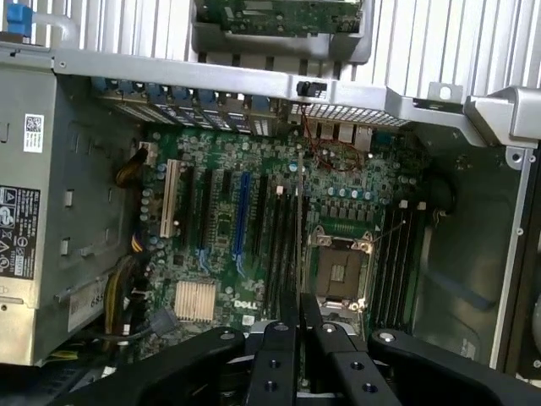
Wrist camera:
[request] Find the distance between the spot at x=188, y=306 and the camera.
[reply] 37.9 cm
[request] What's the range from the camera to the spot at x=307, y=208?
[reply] 37.2 cm
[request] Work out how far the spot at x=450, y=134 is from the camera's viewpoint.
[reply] 25.5 cm
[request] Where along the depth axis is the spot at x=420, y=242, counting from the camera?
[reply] 37.8 cm
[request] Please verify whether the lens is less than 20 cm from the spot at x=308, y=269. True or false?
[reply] false
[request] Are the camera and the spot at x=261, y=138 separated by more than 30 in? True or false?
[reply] false
